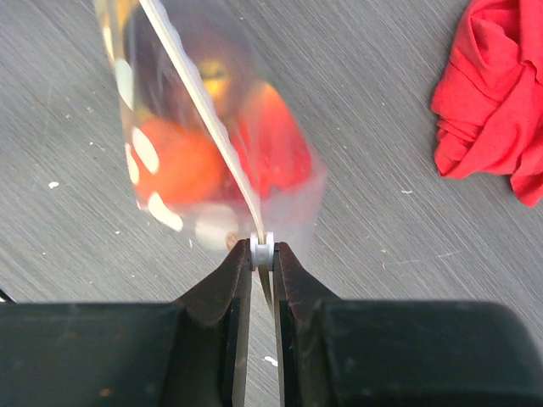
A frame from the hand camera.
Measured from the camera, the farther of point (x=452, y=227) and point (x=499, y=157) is point (x=452, y=227).
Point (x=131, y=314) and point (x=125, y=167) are 13 inches apart.
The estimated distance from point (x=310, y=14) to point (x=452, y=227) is 11 inches.
